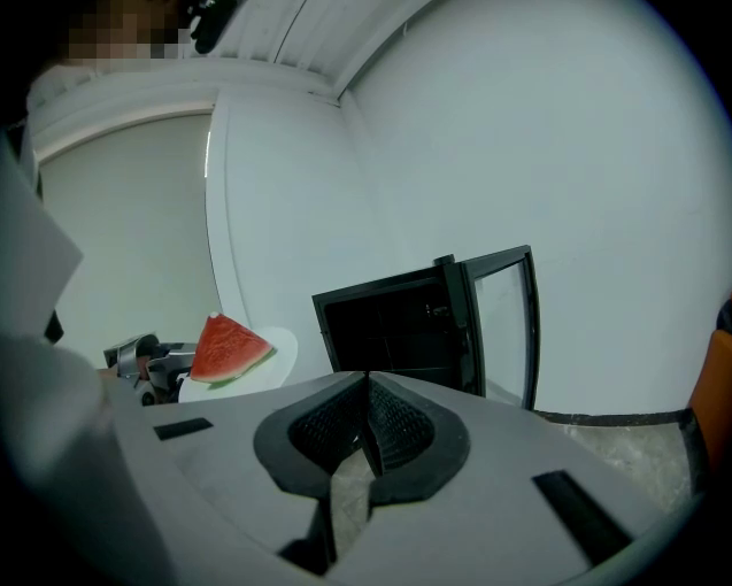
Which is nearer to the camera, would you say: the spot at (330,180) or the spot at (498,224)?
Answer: Looks like the spot at (498,224).
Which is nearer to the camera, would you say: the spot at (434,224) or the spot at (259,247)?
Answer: Looks like the spot at (259,247).
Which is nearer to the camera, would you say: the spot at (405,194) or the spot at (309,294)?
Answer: Looks like the spot at (309,294).
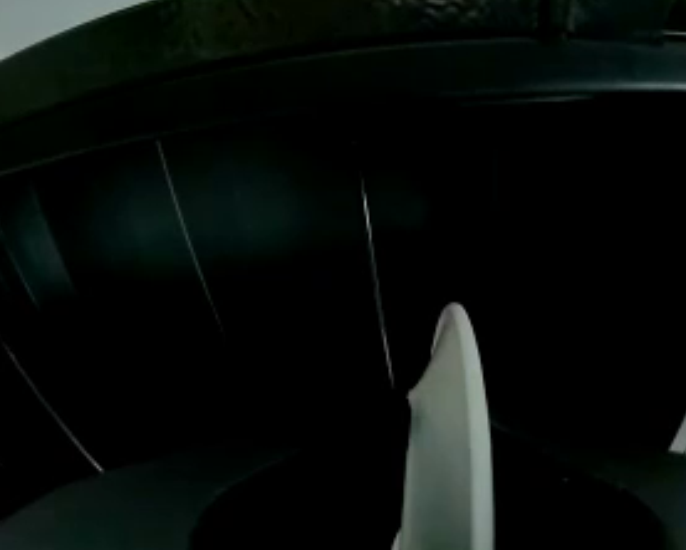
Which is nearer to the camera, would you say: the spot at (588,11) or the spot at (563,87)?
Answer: Looks like the spot at (588,11).
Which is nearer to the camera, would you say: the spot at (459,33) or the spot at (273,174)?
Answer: Looks like the spot at (459,33).
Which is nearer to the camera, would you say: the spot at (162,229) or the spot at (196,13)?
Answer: Looks like the spot at (196,13).
